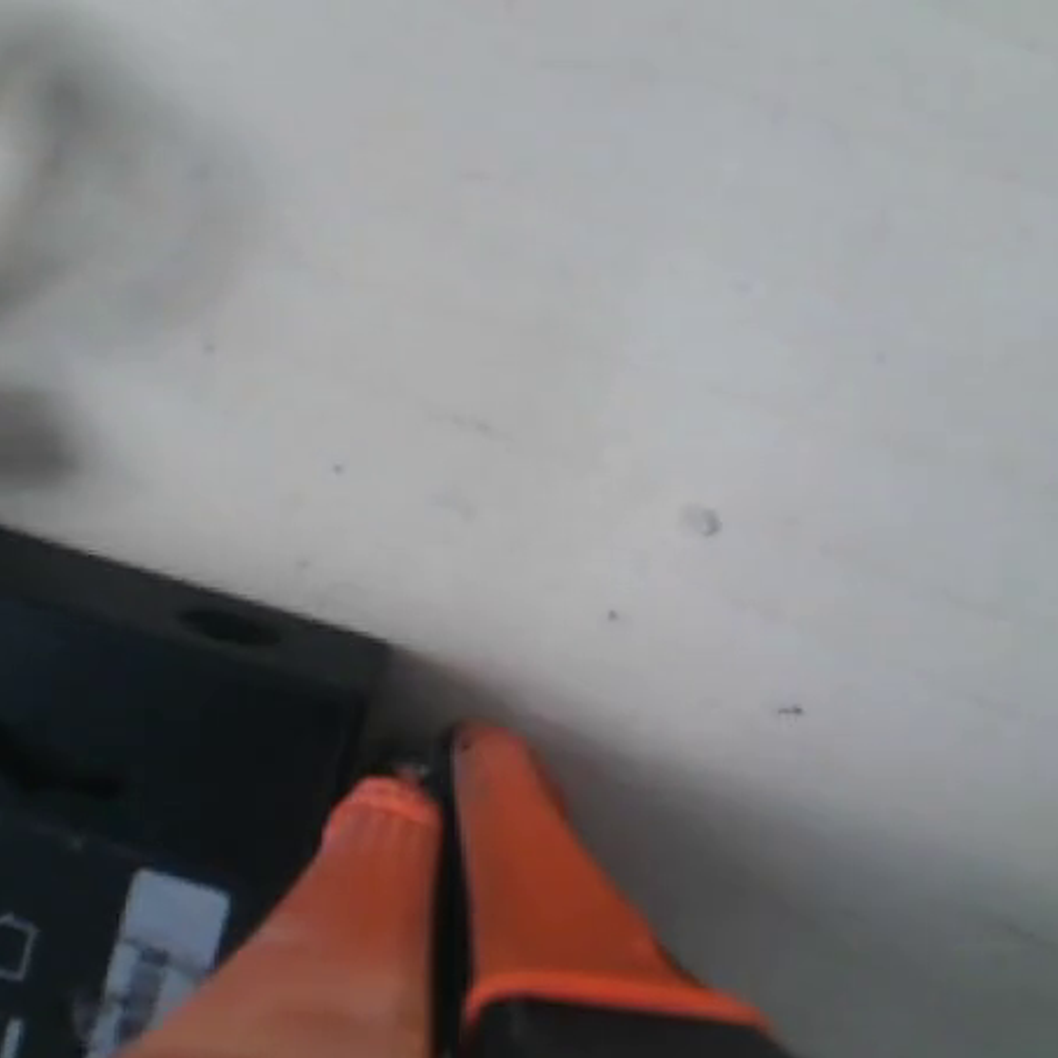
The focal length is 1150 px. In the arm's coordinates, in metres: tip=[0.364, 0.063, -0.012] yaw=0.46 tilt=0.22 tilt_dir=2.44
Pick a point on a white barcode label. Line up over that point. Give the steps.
White barcode label: pixel (173, 919)
Spot straight below the gripper: (456, 800)
Error right in the picture ≈ -0.025 m
Error up in the picture ≈ -0.002 m
Picture right, in the arm's axes = (cos(yaw), sin(yaw)) = (cos(0.46), sin(0.46)) = (0.896, 0.444)
Picture up, in the arm's axes = (-sin(yaw), cos(yaw)) = (-0.444, 0.896)
Move = error right * picture right + error up * picture up = -0.025 * (0.896, 0.444) + (-0.002) * (-0.444, 0.896) = (-0.022, -0.013) m
Target = tip + move = (0.364, 0.063) + (-0.022, -0.013) = (0.342, 0.050) m
Length of the move = sqrt((-0.022)^2 + (-0.013)^2) = 0.026 m
Lined up already (within 0.02 m)? 0.026 >= 0.02, so no
